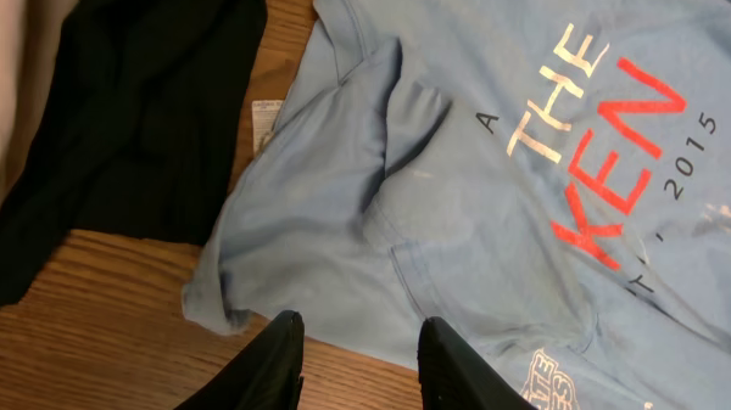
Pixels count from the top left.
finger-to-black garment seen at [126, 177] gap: 15.7 centimeters
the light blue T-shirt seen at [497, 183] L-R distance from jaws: right by 8.1 centimeters
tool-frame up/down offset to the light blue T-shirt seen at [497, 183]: down by 2.8 centimeters
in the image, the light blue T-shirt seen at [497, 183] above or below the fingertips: above
